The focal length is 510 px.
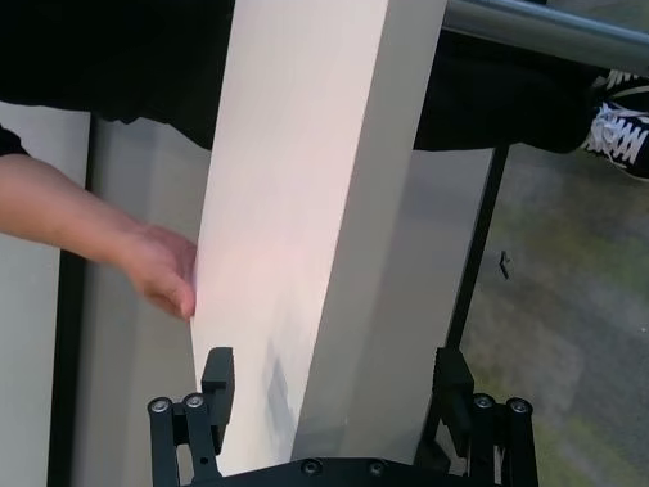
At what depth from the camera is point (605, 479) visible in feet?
3.228

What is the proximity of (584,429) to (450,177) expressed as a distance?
68.4cm

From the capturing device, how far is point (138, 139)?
1165mm

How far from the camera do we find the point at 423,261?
4.765ft

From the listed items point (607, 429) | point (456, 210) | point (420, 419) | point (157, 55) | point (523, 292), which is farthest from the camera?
point (420, 419)

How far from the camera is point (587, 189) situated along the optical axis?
109.1cm

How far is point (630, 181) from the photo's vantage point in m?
0.991

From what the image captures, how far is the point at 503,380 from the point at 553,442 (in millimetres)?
204

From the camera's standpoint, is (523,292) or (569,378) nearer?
(569,378)

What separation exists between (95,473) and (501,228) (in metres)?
1.290

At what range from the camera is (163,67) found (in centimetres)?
60.0

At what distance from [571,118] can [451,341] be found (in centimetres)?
81.7

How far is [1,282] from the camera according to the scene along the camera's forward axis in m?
1.160

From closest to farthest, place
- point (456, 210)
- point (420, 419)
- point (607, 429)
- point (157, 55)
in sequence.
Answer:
1. point (157, 55)
2. point (607, 429)
3. point (456, 210)
4. point (420, 419)

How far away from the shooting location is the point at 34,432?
1280 millimetres

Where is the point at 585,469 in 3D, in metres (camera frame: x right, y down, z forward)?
(0.520, 0.451, 1.031)

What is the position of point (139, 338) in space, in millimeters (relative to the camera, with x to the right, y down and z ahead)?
(-484, 249, 1302)

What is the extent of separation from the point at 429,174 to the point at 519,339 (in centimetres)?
48.3

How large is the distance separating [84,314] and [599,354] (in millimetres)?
1171

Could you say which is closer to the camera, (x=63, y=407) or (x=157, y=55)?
(x=157, y=55)

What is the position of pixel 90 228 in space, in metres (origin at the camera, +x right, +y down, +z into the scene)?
(-0.236, -0.016, 0.498)

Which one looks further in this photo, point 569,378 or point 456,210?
point 456,210

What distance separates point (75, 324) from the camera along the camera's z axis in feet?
4.068
